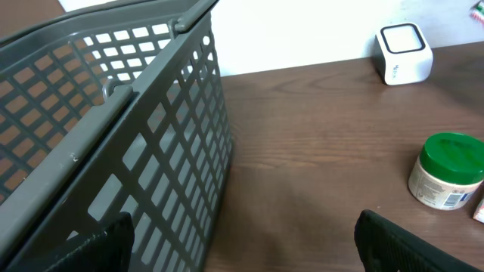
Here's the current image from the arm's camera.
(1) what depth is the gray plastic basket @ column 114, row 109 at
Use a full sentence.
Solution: Looking through the camera, the gray plastic basket @ column 114, row 109 is about 12.5 centimetres away.
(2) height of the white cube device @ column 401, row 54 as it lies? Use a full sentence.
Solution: In this pose, the height of the white cube device @ column 401, row 54 is 8.2 centimetres.
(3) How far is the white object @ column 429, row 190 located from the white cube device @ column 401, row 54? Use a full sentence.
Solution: The 3D distance between the white object @ column 429, row 190 and the white cube device @ column 401, row 54 comes to 29.7 centimetres.
